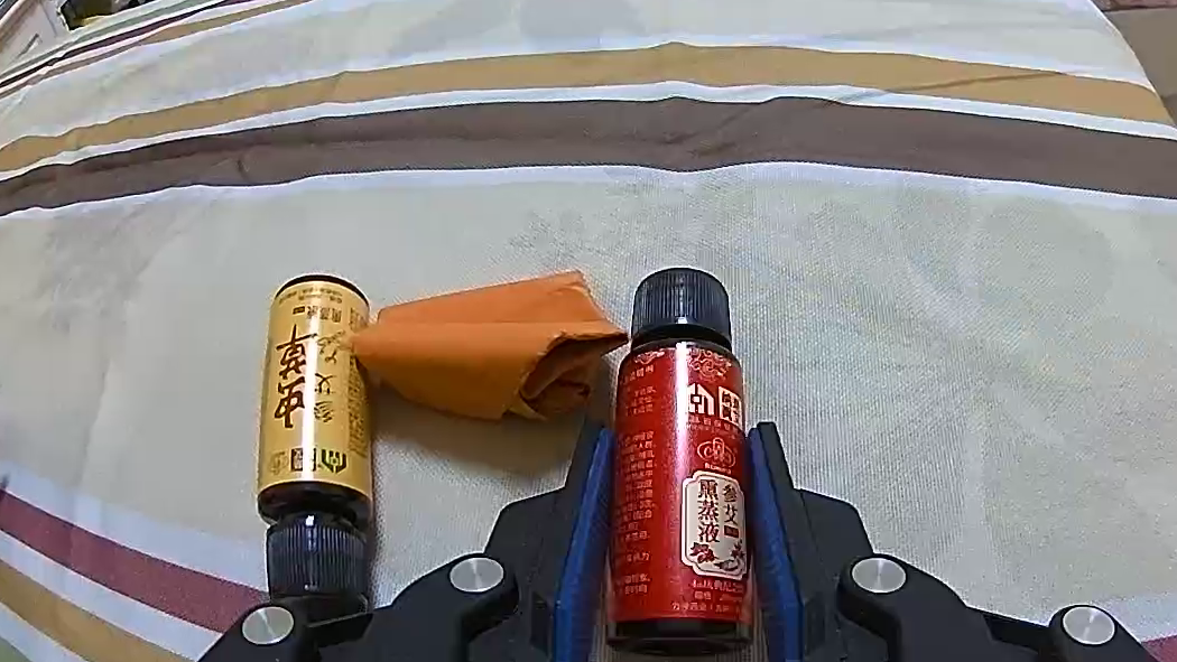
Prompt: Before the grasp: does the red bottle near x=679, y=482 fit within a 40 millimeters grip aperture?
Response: Yes.

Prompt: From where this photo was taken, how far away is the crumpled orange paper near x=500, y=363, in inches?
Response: About 5 inches.

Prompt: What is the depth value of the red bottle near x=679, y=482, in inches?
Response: About 4 inches from the camera.

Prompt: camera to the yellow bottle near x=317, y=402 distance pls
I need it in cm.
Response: The depth is 12 centimeters.

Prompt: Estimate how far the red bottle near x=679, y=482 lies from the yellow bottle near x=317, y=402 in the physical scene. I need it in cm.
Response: Straight line: 7 centimeters.

